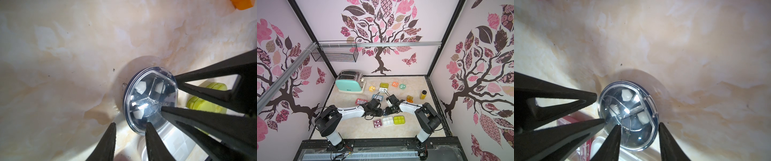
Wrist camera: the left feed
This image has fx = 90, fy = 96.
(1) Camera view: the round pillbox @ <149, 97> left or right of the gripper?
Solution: right
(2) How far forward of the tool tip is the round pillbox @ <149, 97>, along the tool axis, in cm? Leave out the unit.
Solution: 2.3
